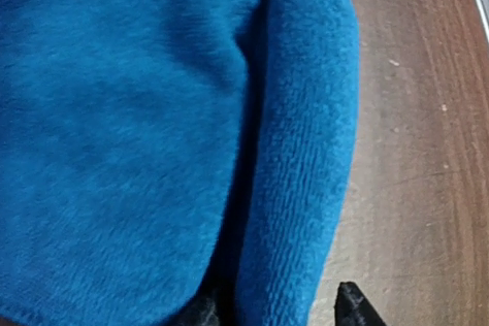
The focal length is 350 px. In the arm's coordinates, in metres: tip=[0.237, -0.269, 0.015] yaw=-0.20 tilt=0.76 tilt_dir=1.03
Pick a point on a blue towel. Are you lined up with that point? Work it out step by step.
Blue towel: pixel (148, 87)
Where the gripper would land if lowered straight down: (280, 298)
Error right in the picture ≈ -0.041 m
Error up in the picture ≈ 0.058 m
Picture right, in the arm's axes = (cos(yaw), sin(yaw)) = (cos(-0.20), sin(-0.20)) = (0.980, -0.199)
Picture up, in the arm's axes = (-sin(yaw), cos(yaw)) = (0.199, 0.980)
Move = error right × picture right + error up × picture up = -0.041 × (0.980, -0.199) + 0.058 × (0.199, 0.980) = (-0.029, 0.065) m
Goal = tip + move = (0.237, -0.269) + (-0.029, 0.065) = (0.208, -0.204) m
Distance to move = √((-0.029)² + 0.065²) = 0.071 m
Lined up (within 0.02 m)? 0.071 ≥ 0.02, so no
